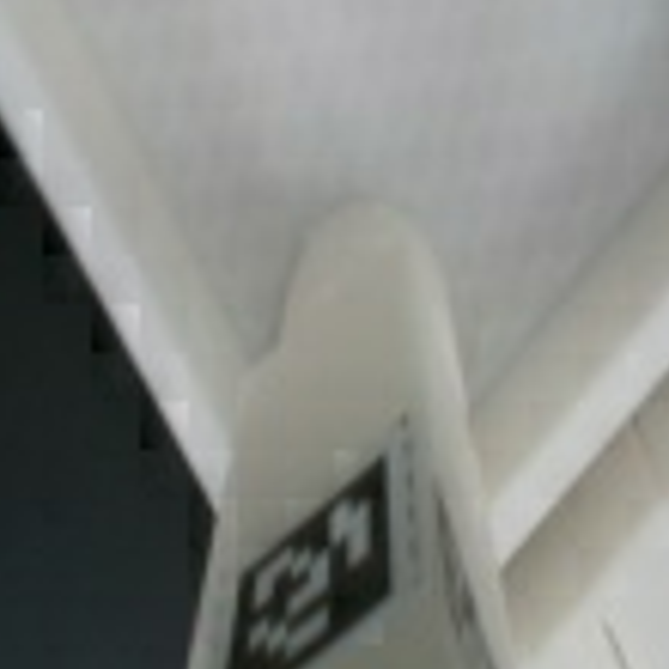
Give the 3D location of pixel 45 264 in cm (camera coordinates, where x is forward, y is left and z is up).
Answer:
(19.0, 5.6, 0.8)

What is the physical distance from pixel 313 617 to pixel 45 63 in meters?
0.08

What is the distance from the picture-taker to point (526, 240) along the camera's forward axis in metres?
0.18

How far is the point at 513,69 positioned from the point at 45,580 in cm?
11.2

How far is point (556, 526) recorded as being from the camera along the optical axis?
0.598 ft

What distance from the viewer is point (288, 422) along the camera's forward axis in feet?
0.46

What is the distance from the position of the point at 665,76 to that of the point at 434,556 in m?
0.10

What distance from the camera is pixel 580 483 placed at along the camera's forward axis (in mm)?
183

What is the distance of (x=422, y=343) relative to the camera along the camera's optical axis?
0.14m

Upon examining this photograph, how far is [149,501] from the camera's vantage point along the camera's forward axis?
0.652ft

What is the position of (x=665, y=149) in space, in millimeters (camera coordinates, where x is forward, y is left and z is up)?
(180, -63, 20)

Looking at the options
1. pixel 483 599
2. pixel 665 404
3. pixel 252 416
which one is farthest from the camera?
pixel 665 404

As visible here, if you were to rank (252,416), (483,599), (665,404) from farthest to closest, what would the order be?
1. (665,404)
2. (252,416)
3. (483,599)

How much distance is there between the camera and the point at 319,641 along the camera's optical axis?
0.323ft

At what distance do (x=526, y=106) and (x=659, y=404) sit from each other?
0.132 feet

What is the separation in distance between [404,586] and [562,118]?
9.8cm

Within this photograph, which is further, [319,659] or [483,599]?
[483,599]

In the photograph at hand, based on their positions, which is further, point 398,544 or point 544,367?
point 544,367

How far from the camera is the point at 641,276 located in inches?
6.53

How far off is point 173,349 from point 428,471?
0.216 feet

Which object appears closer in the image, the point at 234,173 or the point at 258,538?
the point at 258,538

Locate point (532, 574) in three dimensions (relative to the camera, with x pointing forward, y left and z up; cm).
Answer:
(18.1, -3.8, -2.6)

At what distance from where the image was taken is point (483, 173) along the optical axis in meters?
0.18
